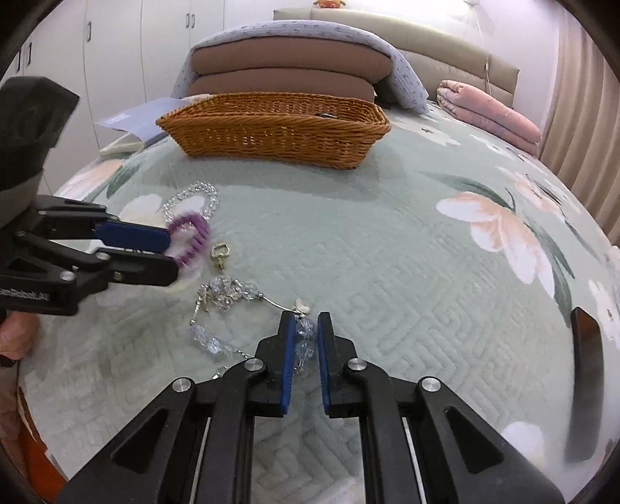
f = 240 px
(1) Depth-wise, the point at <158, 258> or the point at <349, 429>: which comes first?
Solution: the point at <349, 429>
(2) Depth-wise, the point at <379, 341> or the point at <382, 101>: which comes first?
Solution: the point at <379, 341>
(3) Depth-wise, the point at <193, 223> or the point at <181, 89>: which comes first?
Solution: the point at <193, 223>
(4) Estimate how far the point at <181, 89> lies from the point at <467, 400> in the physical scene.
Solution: 99.9 centimetres
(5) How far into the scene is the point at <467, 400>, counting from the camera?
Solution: 9.5 centimetres
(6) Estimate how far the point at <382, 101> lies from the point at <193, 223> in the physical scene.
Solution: 85.0 centimetres
